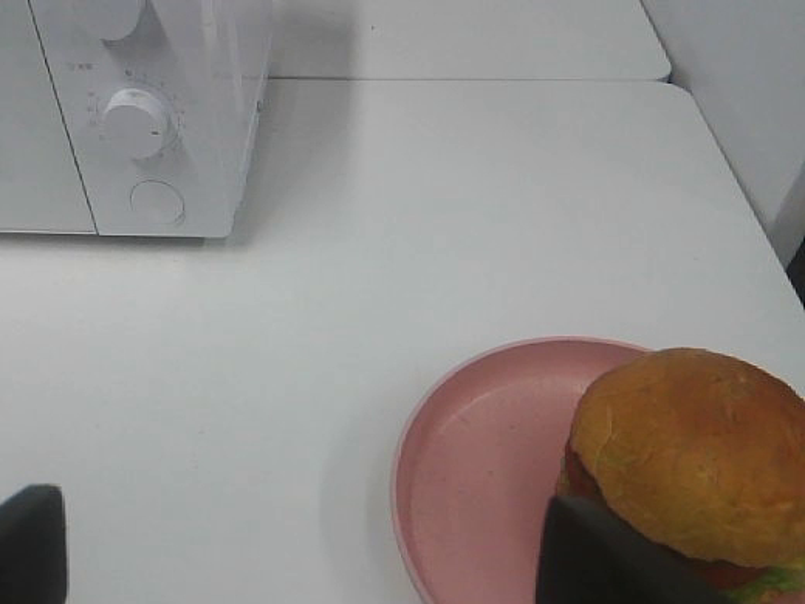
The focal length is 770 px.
**Question:** Which way is the burger at 698,451, left or right of the gripper jaws?
[1] left [2] right
**Answer:** 2

**Question:** Give the horizontal offset in the image from the fingertips to the pink plate at 480,494.
[1] left: 9.0cm [2] right: 9.0cm
**Answer:** 2

**Question:** Need depth of the pink plate at 480,494 from the camera.
[1] 38.8cm [2] 63.9cm
**Answer:** 1

